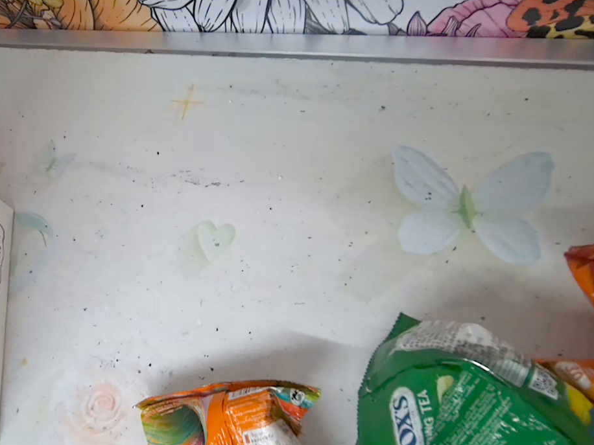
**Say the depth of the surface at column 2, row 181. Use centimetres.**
41

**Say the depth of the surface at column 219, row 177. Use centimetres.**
38

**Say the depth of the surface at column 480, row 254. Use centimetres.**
34

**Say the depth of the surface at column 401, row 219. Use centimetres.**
35

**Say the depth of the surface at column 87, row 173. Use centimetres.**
40

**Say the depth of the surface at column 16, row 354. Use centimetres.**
33

